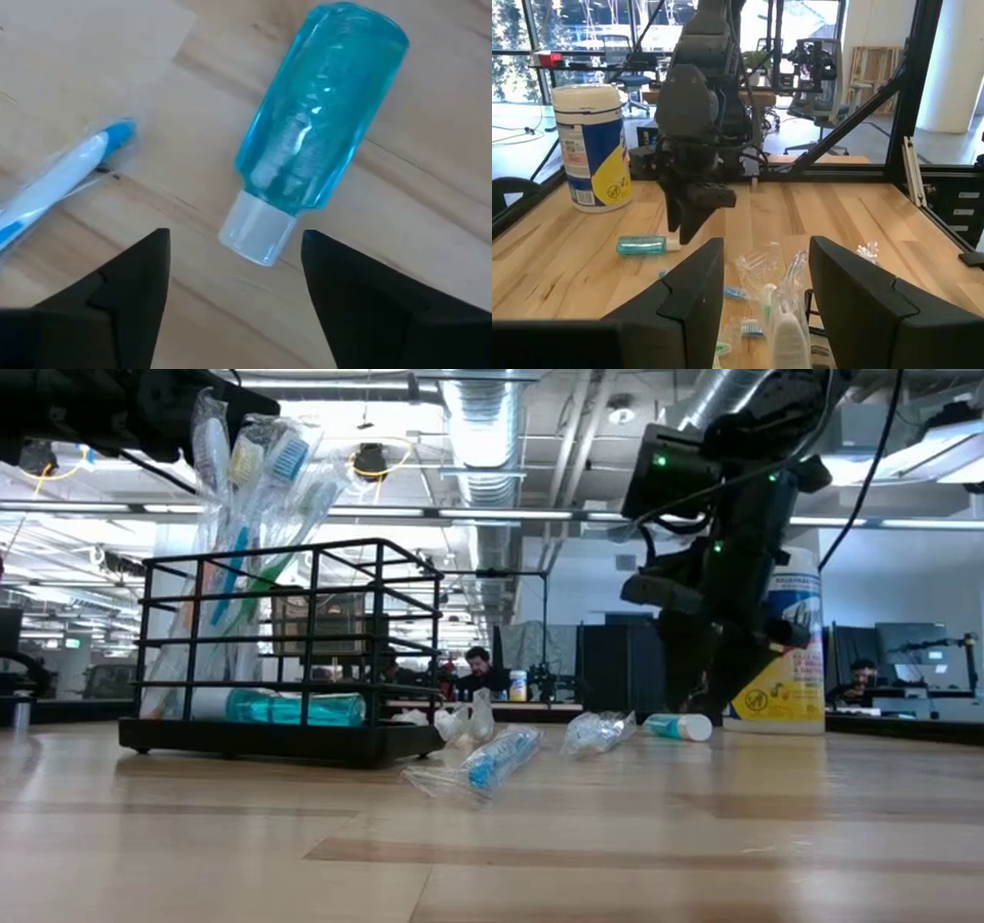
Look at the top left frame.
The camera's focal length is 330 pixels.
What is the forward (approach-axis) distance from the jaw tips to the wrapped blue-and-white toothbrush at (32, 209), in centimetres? 2.7 centimetres.
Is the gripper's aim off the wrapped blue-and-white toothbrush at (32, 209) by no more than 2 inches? Nope.
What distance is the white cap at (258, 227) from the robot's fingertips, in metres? 0.010 metres.
